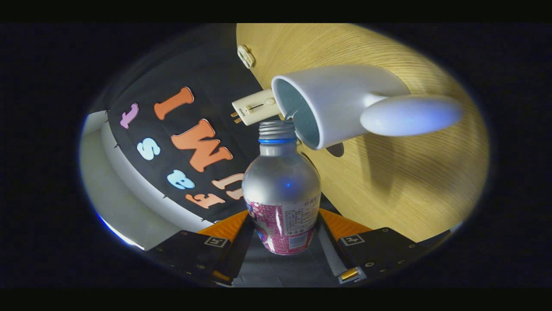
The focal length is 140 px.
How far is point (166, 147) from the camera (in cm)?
73.6
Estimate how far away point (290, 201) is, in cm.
9.5
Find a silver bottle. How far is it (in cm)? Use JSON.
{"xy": [280, 182], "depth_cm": 9.5}
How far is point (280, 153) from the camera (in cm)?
10.2
